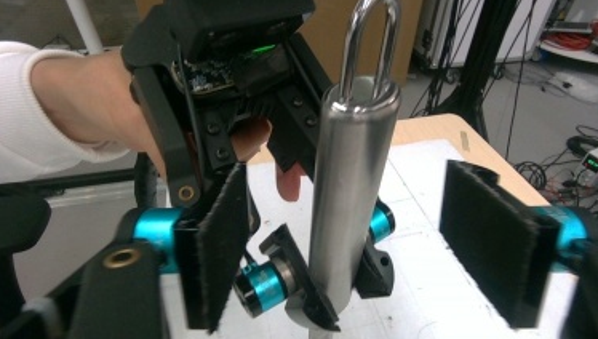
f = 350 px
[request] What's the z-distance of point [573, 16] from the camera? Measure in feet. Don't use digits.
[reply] eight feet
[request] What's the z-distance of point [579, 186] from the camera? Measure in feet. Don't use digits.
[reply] five feet
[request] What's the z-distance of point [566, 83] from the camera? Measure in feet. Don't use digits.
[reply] seven feet
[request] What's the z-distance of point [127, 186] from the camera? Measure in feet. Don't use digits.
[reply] five feet
